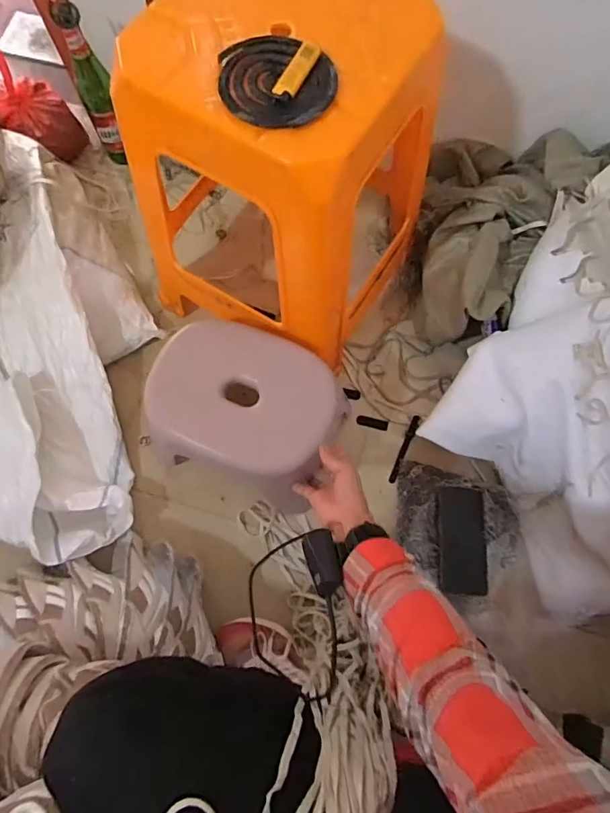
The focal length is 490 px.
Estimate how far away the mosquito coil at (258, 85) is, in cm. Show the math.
Endpoints: (217, 82), (338, 82)
Physical span ~ 12.3 cm
Span in the image = 338 - 217 = 121 px
Depth = focal length * physical span / span in the image = 490 * 12.3 / 121 = 49.8 cm
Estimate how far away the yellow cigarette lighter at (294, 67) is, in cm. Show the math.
Endpoints: (313, 44), (279, 97)
Physical span ~ 6.2 cm
Span in the image = sqrt((313 - 279)**2 + (97 - 44)**2) = 63 px
Depth = focal length * physical span / span in the image = 490 * 6.2 / 63 = 48.2 cm
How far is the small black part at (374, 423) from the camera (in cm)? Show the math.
Endpoints: (356, 419), (388, 426)
Physical span ~ 6.0 cm
Span in the image = sqrt((388 - 356)**2 + (426 - 419)**2) = 33 px
Depth = focal length * physical span / span in the image = 490 * 6.0 / 33 = 89.1 cm
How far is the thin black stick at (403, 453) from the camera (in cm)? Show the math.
Endpoints: (418, 415), (389, 483)
Physical span ~ 13.1 cm
Span in the image = sqrt((418 - 389)**2 + (483 - 415)**2) = 74 px
Depth = focal length * physical span / span in the image = 490 * 13.1 / 74 = 86.7 cm
